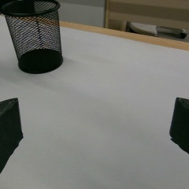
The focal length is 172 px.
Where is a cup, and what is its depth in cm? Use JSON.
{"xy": [34, 35], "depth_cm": 25.1}
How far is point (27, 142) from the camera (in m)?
0.187
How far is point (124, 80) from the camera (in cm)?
27.1
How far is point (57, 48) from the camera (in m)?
0.288
